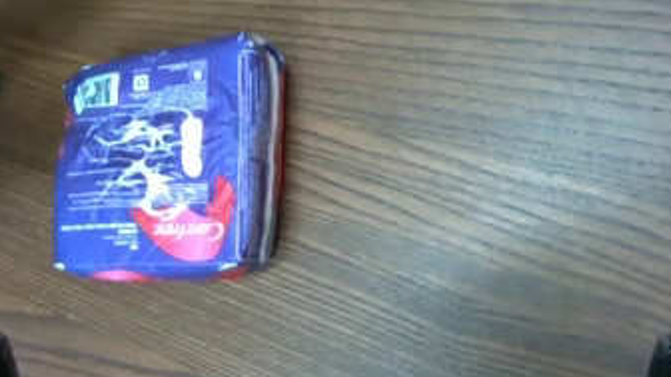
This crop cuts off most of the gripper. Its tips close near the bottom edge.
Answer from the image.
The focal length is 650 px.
(1) Which way is the barcode from the fingertips, left or right, and how far? I need it in mm. No need to be exact. Tell me briefly.
Solution: Roughly 127mm left for the barcode.
(2) How far does the TCP still need to travel forward to reach the level of the barcode? I need it in mm. No need to be exact. Tell me briefly.
Solution: The barcode: 264mm.
